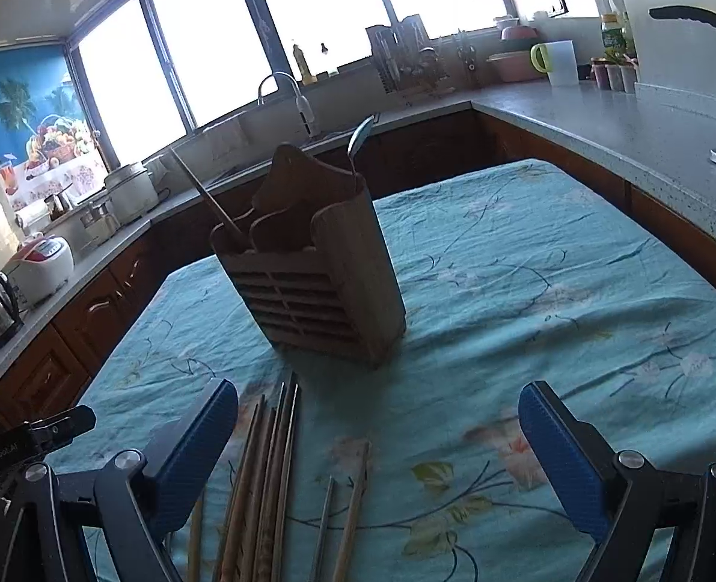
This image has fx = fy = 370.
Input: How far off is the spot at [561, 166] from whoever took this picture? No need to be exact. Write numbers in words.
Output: fifty-eight centimetres
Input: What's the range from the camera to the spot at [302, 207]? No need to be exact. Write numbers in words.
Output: thirty-two centimetres
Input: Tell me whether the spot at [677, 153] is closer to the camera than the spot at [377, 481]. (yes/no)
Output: no
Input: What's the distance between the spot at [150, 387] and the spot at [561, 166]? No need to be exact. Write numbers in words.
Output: seventy-four centimetres
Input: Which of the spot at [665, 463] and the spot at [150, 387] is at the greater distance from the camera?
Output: the spot at [150, 387]
